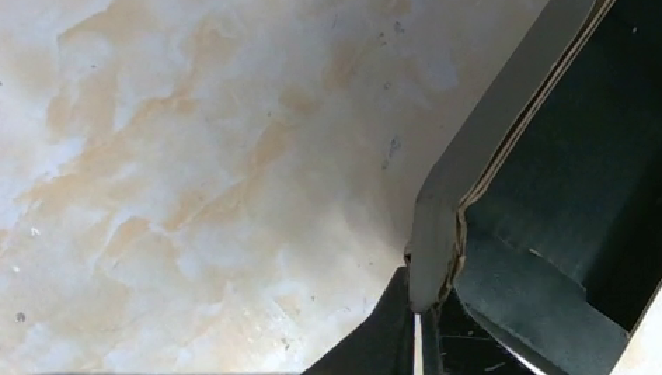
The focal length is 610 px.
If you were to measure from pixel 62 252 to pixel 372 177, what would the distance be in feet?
0.31

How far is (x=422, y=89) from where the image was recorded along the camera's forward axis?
20.7 cm

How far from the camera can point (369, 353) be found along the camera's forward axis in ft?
0.30

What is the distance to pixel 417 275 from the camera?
0.14 metres

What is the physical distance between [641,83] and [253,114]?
15.1 centimetres

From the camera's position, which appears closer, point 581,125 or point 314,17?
point 314,17

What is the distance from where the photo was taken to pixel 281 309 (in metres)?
0.20

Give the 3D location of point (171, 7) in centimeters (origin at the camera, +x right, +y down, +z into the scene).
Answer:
(-4.5, -5.2, 18.4)

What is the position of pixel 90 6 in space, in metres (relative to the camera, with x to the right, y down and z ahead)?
(-0.065, -0.050, 0.179)

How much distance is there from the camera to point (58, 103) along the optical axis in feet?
0.59

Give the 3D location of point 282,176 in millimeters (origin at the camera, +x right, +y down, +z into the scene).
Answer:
(-15, -4, 199)

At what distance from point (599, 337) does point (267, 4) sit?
0.15 meters

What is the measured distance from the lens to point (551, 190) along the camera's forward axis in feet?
0.73

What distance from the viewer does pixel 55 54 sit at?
0.585ft

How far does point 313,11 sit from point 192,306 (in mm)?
100

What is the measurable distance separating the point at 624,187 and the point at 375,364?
0.18m

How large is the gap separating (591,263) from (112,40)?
0.606 feet

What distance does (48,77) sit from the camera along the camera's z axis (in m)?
0.18

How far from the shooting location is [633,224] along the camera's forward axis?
0.23 meters

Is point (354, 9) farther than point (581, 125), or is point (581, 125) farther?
point (581, 125)
